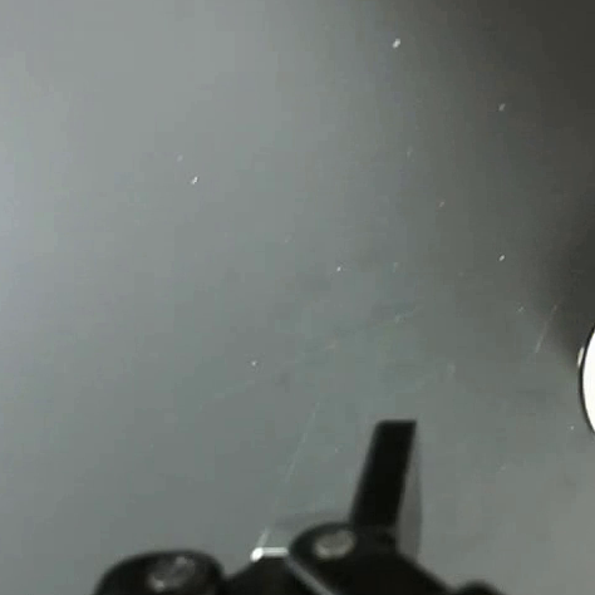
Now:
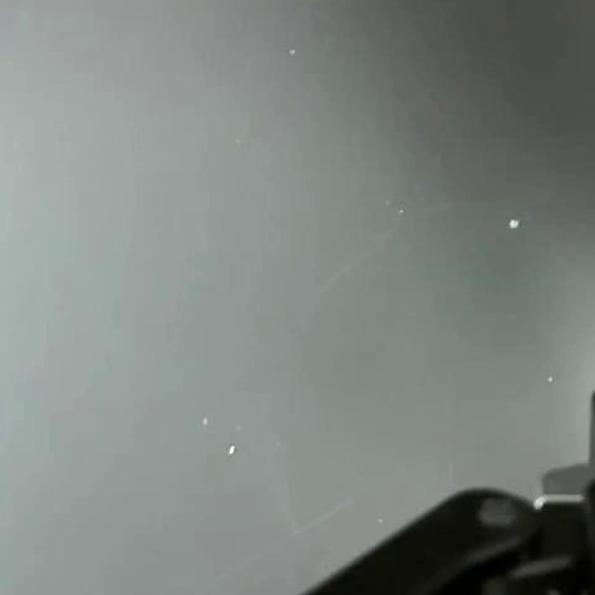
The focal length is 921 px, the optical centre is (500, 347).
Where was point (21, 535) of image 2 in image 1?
[49, 226]
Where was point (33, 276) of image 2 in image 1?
[84, 49]
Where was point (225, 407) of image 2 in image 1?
[195, 150]
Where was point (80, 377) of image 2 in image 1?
[104, 119]
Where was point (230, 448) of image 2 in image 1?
[194, 179]
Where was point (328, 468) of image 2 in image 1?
[257, 200]
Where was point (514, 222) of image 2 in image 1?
[396, 42]
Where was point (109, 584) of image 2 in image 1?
[101, 268]
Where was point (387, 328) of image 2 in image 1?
[306, 106]
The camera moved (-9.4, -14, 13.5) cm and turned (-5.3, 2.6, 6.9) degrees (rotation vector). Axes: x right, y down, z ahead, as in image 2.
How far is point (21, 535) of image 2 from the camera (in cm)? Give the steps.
Same point in image 1: (49, 226)
Lens distortion: small
Corrected for the turn = (49, 226) rotated by (5.3, -2.6, -6.9) degrees = (-28, 194)
Disparity in y = 194 - 535 = -341 px
Pixels from centre = 194 - 347 = -153 px
Depth = (focal length * move down - pixels from centre * move ahead) / disparity = (921 * (-14) - (-153) * 13.5) / (-341) = (-12894 - (-2065.5)) / (-341) = -10828.5 / (-341) = 31.8 cm
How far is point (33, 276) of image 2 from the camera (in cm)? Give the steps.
Same point in image 1: (84, 49)
Lens distortion: small
Corrected for the turn = (84, 49) rotated by (5.3, -2.6, -6.9) degrees = (-23, 2)
Disparity in y = 2 - 276 = -274 px
Pixels from centre = 2 - 347 = -345 px
Depth = (focal length * move down - pixels from centre * move ahead) / disparity = (921 * (-14) - (-345) * 13.5) / (-274) = (-12894 - (-4657.5)) / (-274) = -8236.5 / (-274) = 30.1 cm
